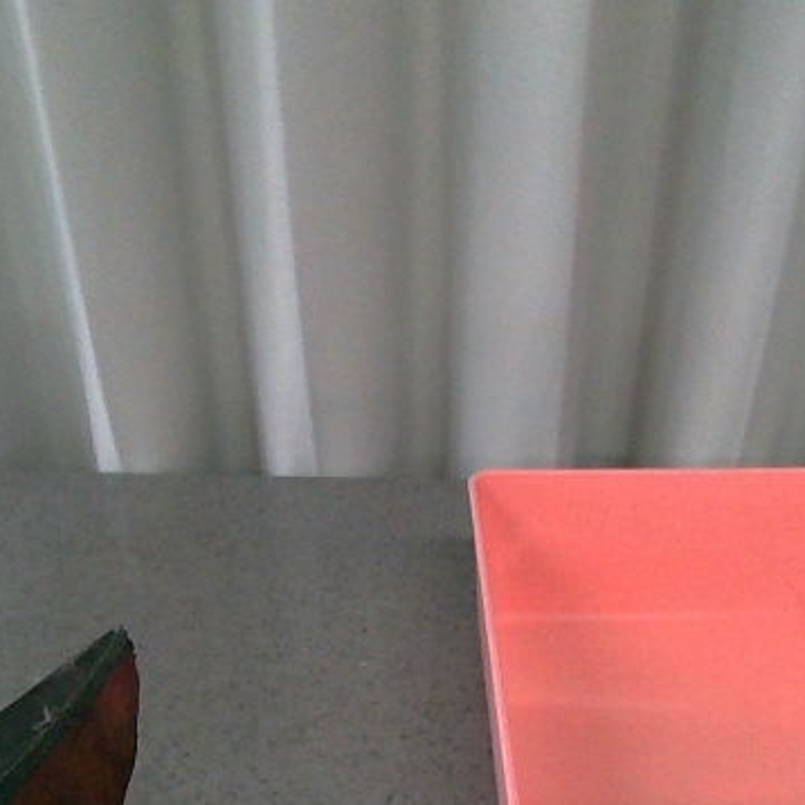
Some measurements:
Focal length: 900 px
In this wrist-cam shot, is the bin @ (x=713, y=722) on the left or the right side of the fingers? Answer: Right
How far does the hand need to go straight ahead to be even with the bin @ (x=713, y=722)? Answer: 26.7 cm
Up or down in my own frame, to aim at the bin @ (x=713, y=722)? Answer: Down
